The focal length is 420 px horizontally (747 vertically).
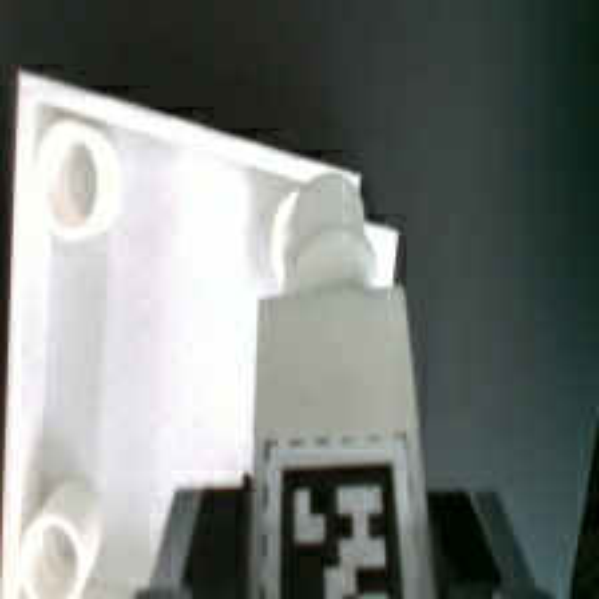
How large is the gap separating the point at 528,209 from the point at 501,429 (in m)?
0.077

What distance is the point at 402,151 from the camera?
9.62 inches

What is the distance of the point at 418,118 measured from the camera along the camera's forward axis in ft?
0.799

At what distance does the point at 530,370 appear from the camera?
0.263 m

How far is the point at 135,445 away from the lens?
0.795 ft

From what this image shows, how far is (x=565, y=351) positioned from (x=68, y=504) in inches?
11.63

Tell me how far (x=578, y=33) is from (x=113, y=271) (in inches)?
10.91

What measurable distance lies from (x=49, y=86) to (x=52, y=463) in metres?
0.117

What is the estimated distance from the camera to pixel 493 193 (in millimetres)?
251

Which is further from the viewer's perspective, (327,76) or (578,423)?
(578,423)

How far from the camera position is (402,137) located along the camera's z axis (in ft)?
0.800

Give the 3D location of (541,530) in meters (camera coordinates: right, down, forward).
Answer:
(0.154, 0.086, 0.274)

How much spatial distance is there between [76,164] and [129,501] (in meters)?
0.110

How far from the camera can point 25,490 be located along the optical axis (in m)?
0.227

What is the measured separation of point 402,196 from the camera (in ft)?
0.808

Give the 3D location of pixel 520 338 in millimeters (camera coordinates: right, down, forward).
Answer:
(133, 15, 260)

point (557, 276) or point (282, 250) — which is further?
point (557, 276)

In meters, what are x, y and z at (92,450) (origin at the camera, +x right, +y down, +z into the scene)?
(-0.120, 0.050, 0.240)

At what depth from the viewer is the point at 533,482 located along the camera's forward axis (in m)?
0.270

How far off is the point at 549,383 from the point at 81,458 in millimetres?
281
